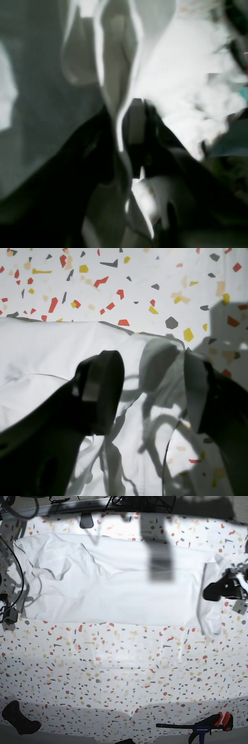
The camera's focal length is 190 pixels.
The range from the camera to pixel column 241, row 375 is 17.2 cm.
The segment joining pixel column 241, row 375 and pixel column 202, row 347 has a length of 4.7 cm.
The distance between the lens and pixel column 226, row 342 is 17.7 cm.
Looking through the camera, pixel column 234, row 328 is about 17.5 cm away.
